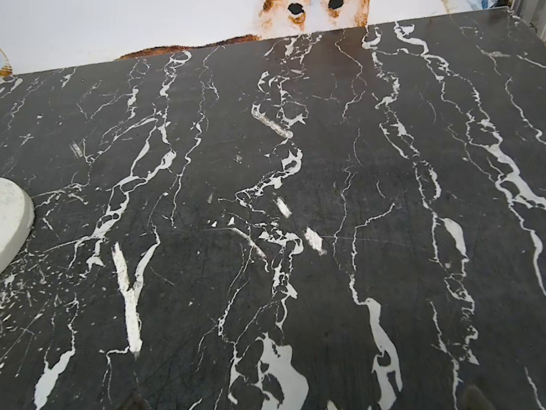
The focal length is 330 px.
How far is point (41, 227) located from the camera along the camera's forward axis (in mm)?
267

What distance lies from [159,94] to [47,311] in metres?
0.228

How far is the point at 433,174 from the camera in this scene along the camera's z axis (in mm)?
230

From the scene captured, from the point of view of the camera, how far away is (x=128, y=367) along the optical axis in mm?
186

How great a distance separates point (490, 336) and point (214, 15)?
421 millimetres

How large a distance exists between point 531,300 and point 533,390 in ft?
0.145

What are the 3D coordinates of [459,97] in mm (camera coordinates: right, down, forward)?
(163, -86, 278)

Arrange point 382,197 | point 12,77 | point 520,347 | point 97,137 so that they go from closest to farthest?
point 520,347 < point 382,197 < point 97,137 < point 12,77

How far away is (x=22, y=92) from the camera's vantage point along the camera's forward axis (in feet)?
1.403

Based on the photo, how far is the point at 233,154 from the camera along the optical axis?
0.931 feet

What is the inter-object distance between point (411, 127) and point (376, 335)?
168 mm

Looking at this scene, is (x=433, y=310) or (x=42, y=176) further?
(x=42, y=176)

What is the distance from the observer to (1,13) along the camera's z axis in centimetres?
43.8

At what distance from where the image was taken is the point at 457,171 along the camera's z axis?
0.227 meters

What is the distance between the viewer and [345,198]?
23.1 centimetres

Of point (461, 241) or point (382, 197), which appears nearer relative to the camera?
point (461, 241)

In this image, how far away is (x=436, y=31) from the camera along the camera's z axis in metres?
0.357

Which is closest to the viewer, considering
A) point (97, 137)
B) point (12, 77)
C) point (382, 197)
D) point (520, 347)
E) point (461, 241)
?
point (520, 347)

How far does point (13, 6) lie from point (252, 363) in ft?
1.598

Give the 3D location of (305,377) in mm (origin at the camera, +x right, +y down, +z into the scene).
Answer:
(17, 81, 163)

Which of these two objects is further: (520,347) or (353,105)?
(353,105)

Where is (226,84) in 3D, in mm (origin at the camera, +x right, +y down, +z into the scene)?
(-47, -116, 361)

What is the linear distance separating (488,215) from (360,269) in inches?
3.56
